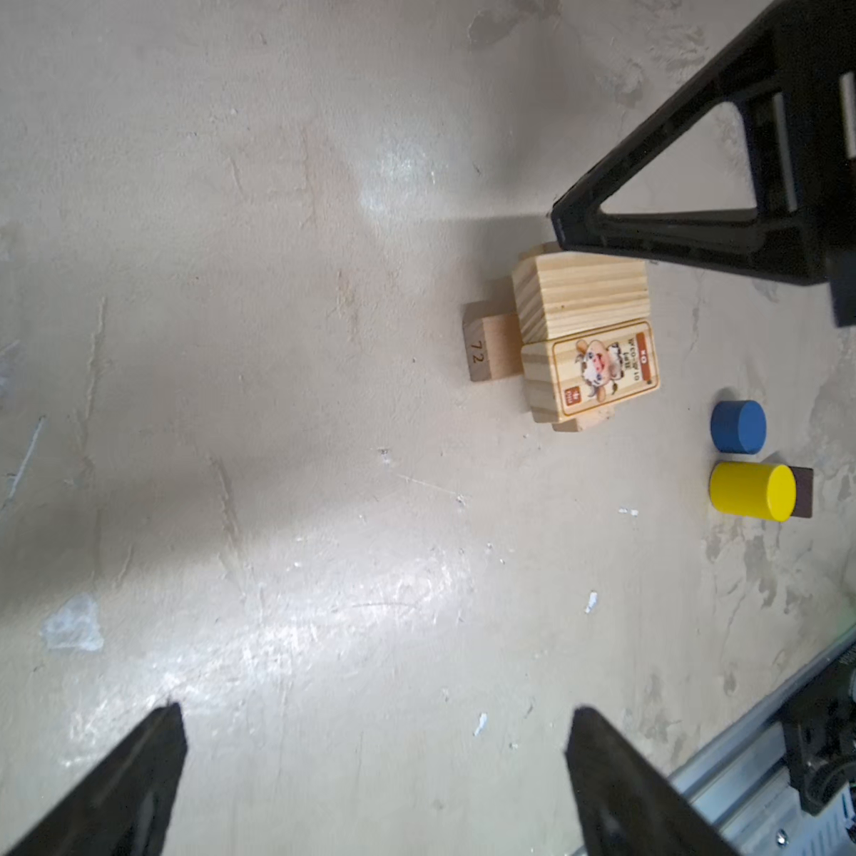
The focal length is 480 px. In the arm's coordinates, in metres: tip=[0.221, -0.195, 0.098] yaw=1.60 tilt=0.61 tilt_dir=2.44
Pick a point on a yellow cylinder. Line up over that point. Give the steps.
Yellow cylinder: pixel (748, 488)
Spot straight below the gripper: (267, 558)
Error right in the image ≈ 0.268 m
Error up in the image ≈ 0.005 m
Image right, in the arm's axes = (cos(yaw), sin(yaw)) = (cos(1.60), sin(1.60)) = (-0.029, 1.000)
Image up, in the arm's axes = (-sin(yaw), cos(yaw)) = (-1.000, -0.029)
Move = error right × image right + error up × image up = 0.268 × (-0.029, 1.000) + 0.005 × (-1.000, -0.029) = (-0.013, 0.268) m
New position = tip + move = (0.221, -0.195) + (-0.013, 0.268) = (0.208, 0.073) m
Distance to move = √((-0.013)² + 0.268²) = 0.268 m
Lined up before the move (within 0.02 m)? 0.268 ≥ 0.02, so no
